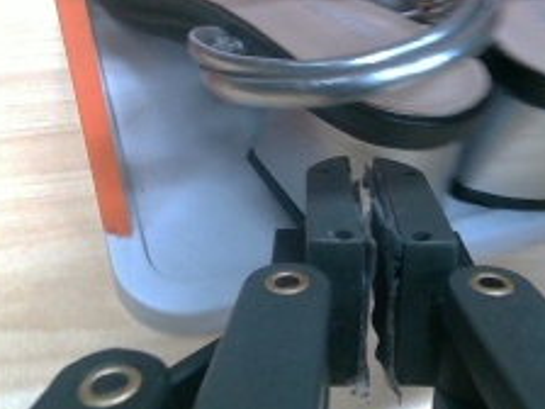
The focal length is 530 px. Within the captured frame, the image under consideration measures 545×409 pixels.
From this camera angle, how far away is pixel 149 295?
0.144 meters

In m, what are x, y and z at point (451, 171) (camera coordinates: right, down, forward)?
(0.056, -0.010, 0.161)

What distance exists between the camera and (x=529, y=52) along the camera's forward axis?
0.480 feet

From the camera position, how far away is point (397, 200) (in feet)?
0.306

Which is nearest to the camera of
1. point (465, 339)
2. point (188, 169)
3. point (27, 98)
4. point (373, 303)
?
point (465, 339)

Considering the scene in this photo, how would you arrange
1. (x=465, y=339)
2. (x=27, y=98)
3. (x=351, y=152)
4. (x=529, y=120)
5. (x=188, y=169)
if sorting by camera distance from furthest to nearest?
(x=27, y=98), (x=188, y=169), (x=529, y=120), (x=351, y=152), (x=465, y=339)

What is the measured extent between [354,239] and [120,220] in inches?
3.50

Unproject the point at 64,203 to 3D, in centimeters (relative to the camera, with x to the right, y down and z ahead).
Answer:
(-6.5, 0.0, 17.4)

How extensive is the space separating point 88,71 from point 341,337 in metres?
0.097

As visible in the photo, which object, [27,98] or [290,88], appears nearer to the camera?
[290,88]

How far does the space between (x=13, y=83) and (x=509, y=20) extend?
0.576 feet

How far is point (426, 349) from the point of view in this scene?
8.3 centimetres

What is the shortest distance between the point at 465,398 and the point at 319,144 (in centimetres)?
7.9

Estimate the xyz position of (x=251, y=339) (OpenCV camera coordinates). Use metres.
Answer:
(-0.002, 0.017, 0.066)

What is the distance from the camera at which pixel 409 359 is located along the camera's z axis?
84mm

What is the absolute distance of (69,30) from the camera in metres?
0.137

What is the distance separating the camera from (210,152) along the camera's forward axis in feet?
0.597

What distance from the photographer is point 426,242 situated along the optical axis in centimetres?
8.0

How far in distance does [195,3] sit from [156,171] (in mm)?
53

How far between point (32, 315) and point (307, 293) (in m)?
0.104

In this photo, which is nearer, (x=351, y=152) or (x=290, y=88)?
(x=290, y=88)

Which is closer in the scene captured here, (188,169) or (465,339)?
(465,339)

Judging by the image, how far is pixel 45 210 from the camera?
17.1cm
